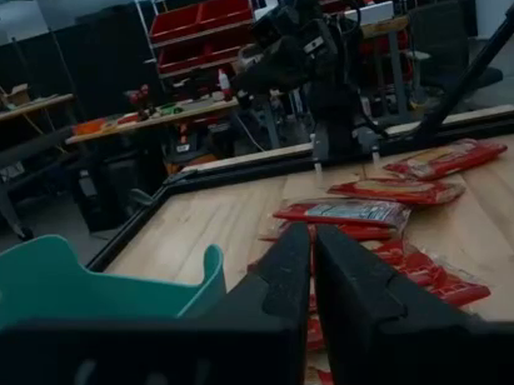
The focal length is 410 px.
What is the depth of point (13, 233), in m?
3.610
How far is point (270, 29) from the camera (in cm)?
59.1
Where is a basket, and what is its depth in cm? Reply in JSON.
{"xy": [48, 288], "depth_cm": 38.5}
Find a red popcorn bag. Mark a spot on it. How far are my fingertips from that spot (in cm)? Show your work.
Where the fingertips would meet: at (318, 243), depth ≈ 11.0 cm
Red popcorn bag: at (440, 161), depth ≈ 64.0 cm
Ahead = object depth - fingertip depth = 64.0 - 11.0 = 53.0 cm
Right of the fingertips ≈ 24.3 cm
Down from the fingertips ≈ -3.7 cm
Total distance = √(ahead² + right² + down²) = √(53.0² + 24.3² + (-3.7)²) = 58.4 cm
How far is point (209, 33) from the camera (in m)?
3.499
